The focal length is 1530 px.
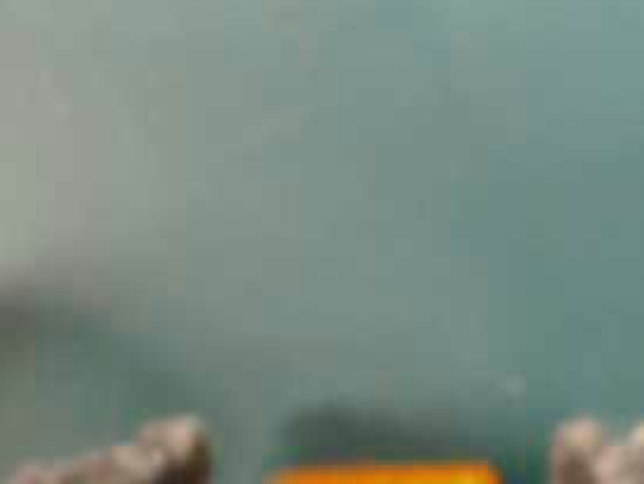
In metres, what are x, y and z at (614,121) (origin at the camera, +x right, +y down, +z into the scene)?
(0.033, -0.014, 0.173)

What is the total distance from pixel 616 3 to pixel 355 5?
0.03m

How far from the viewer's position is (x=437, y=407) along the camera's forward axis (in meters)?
0.17

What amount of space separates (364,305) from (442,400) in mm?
14

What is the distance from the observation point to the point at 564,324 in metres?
0.17

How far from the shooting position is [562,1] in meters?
0.17

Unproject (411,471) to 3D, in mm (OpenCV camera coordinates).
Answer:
(9, 24, 161)

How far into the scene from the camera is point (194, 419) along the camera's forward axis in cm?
17.4

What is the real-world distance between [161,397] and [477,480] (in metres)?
0.04

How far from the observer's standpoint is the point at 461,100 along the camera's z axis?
17.5 centimetres

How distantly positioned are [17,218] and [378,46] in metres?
0.05

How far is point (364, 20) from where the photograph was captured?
6.97 inches

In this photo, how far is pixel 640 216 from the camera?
0.17 meters

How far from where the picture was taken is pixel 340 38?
0.18 m

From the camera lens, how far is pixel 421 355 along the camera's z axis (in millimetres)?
173

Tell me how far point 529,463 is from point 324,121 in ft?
0.15

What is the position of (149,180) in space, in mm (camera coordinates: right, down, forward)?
(-20, -7, 177)

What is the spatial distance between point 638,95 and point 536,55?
12 mm
